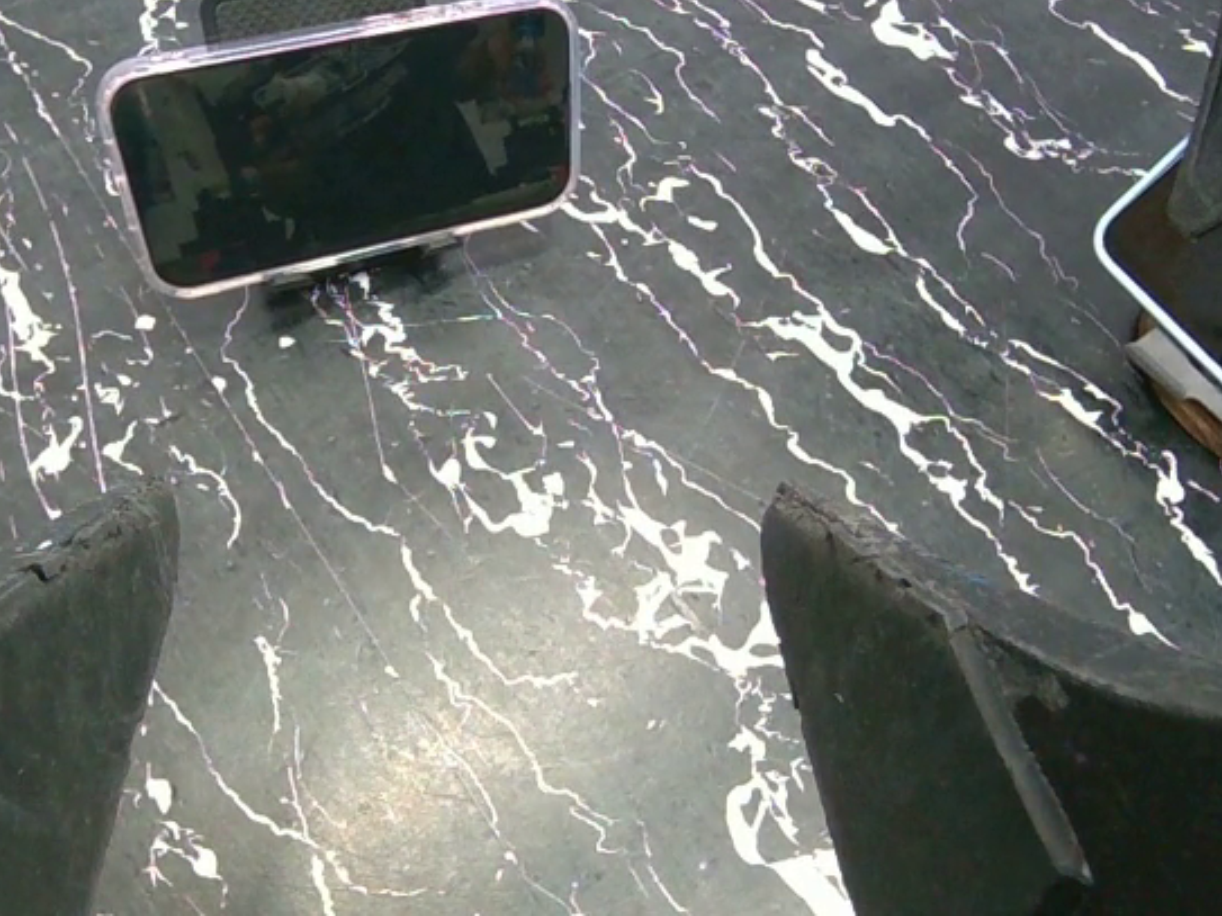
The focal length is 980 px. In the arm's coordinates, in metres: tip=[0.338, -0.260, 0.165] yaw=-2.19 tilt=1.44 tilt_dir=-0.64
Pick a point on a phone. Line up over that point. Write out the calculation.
Phone: at (352, 140)
Where the gripper would land: (423, 728)
Gap right in the picture ≈ -0.030 m
Gap up in the picture ≈ 0.164 m
Picture right, in the arm's axes = (cos(yaw), sin(yaw)) = (cos(-2.19), sin(-2.19)) = (-0.580, -0.814)
Picture up, in the arm's axes = (-sin(yaw), cos(yaw)) = (0.814, -0.580)
Move = gap right · picture right + gap up · picture up = -0.030 · (-0.580, -0.814) + 0.164 · (0.814, -0.580) = (0.151, -0.071) m
Goal = tip + move = (0.338, -0.260) + (0.151, -0.071) = (0.489, -0.331) m
Length of the move = √(0.151² + (-0.071)²) = 0.167 m
Lined up already (within 0.02 m)? 0.167 ≥ 0.02, so no
